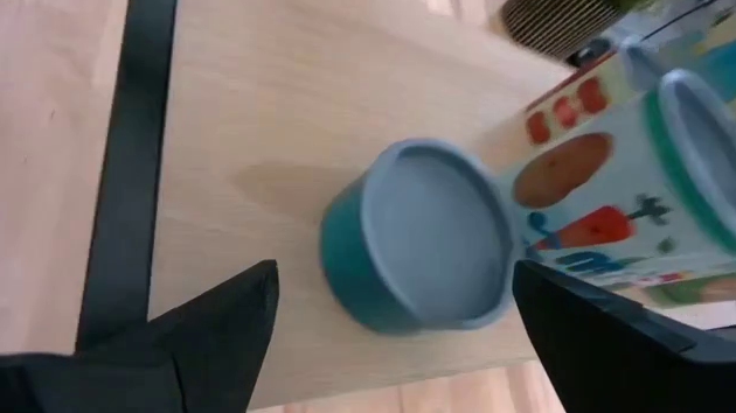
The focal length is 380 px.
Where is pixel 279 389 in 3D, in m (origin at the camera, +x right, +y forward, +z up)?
(-0.026, 0.109, -0.053)

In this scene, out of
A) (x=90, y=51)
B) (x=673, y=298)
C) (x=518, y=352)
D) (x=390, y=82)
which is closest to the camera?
(x=518, y=352)

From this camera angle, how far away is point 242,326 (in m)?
0.08

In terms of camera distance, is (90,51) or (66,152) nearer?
(66,152)

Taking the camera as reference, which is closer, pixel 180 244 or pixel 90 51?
pixel 180 244

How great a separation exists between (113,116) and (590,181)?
138 mm

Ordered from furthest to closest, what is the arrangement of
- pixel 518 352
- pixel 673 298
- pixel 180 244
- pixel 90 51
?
pixel 90 51 → pixel 673 298 → pixel 518 352 → pixel 180 244

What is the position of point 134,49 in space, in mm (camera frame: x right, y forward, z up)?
(-56, 91, 38)

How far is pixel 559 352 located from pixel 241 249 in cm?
9.2

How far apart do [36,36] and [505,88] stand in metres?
0.30

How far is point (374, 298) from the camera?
0.370 feet

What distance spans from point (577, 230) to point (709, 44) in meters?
0.16

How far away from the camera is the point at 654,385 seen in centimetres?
6.2

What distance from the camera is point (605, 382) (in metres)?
0.07

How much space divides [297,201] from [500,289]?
7.6 centimetres

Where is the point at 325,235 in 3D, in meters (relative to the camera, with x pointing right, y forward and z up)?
(-0.015, 0.130, -0.010)

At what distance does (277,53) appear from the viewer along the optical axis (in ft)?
0.50

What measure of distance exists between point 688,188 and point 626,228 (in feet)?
0.07

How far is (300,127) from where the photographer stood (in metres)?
0.15

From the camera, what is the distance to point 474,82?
0.22 m

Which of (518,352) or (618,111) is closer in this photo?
(618,111)

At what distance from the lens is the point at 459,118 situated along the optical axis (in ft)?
0.66

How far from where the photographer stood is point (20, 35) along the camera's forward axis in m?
0.24
